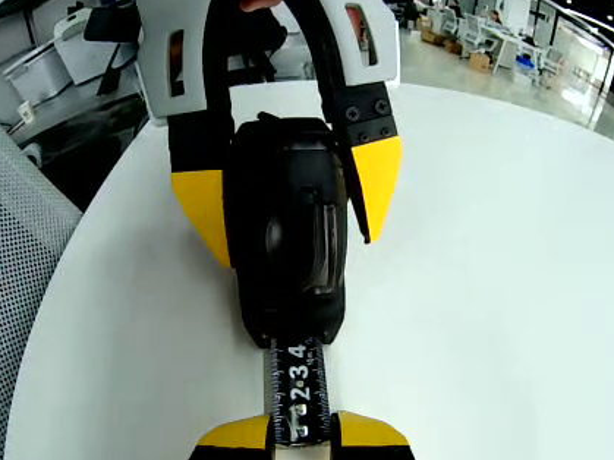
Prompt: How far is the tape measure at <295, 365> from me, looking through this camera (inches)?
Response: 5.0 in

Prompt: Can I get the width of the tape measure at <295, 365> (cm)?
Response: 2.3 cm

